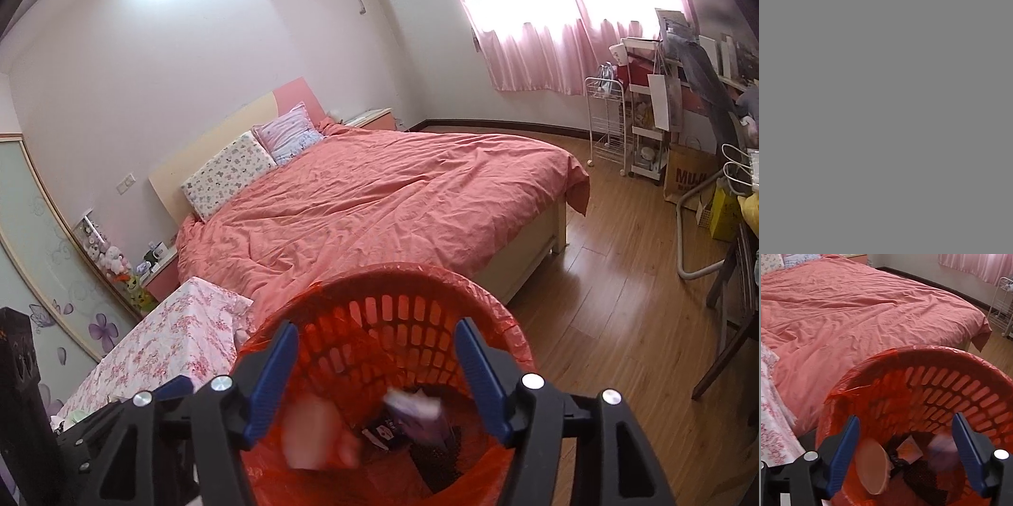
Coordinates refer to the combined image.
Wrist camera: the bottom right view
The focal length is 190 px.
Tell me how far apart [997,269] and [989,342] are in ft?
2.929

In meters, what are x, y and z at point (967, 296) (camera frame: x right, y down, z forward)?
(1.008, -1.070, 2.148)

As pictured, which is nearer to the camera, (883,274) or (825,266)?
(883,274)

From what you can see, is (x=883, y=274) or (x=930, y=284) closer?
(x=883, y=274)

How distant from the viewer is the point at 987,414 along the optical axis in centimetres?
28.9

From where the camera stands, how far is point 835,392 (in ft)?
0.728

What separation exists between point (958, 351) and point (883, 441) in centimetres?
23.9

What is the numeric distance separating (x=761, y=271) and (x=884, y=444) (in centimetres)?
188.5

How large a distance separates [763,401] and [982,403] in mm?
325

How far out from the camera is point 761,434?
0.562ft

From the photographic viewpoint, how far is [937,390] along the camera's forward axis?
0.335m

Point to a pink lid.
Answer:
[873, 467]

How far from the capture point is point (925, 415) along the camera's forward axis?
0.385 m

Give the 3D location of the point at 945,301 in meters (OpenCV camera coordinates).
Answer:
(0.318, -0.434, 0.971)

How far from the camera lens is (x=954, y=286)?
2202 mm

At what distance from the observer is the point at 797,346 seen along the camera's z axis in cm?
67.1

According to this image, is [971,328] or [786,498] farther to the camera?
[971,328]

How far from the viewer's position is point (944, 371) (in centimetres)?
30.5

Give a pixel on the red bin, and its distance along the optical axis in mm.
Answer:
[1001, 416], 262 mm
